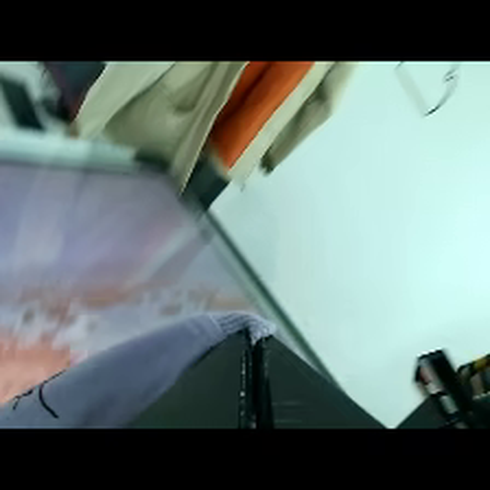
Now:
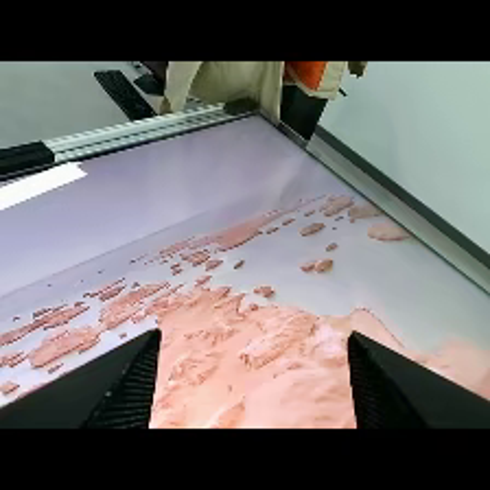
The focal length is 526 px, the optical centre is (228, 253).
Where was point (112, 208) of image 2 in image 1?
out of view
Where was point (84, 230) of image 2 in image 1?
out of view
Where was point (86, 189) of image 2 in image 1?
out of view
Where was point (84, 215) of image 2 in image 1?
out of view
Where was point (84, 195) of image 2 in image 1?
out of view
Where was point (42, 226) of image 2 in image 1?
out of view
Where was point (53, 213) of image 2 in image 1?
out of view
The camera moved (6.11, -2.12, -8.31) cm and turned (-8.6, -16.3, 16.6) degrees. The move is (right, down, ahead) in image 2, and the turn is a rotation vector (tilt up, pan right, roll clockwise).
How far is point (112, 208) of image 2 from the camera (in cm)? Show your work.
Match in image 1: out of view, so can't triangulate
Depth by eye ≈ 95.8 cm
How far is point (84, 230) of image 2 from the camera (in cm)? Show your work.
Match in image 1: out of view, so can't triangulate
Depth by eye ≈ 89.9 cm
